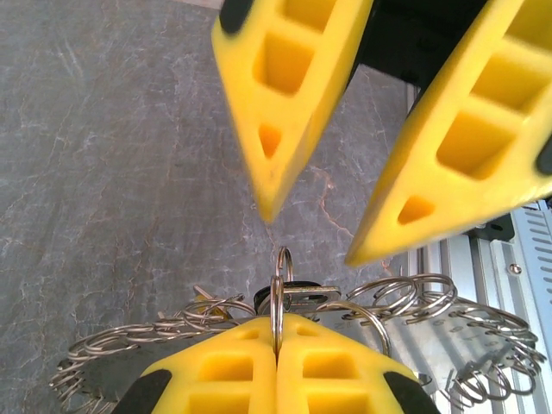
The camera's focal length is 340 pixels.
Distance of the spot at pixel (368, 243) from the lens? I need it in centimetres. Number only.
6.5
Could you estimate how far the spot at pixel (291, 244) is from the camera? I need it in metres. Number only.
0.300
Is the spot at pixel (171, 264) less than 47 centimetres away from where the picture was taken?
Yes.
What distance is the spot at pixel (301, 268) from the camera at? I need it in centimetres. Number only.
28.6
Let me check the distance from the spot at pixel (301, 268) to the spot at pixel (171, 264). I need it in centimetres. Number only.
10.8
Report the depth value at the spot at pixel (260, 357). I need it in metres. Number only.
0.069
